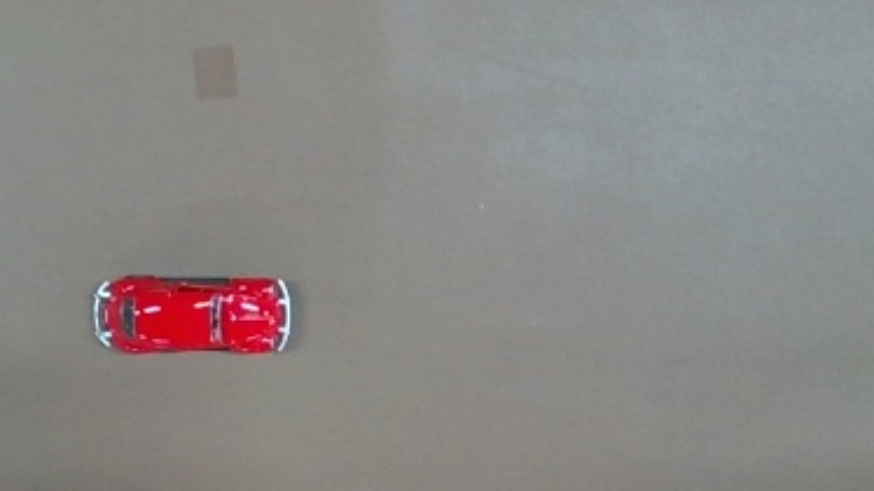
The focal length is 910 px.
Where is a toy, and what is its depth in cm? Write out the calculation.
Location: (192, 314)
Opposite edges: (94, 315), (290, 315)
Span in the image = 290 − 94 = 196 px
Actual span ≈ 11.9 cm
Depth = focal length × actual span / span in the image = 910 × 11.9 / 196 = 55.2 cm
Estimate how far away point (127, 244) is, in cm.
55.3
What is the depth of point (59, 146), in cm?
54.4
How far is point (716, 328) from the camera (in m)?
0.562
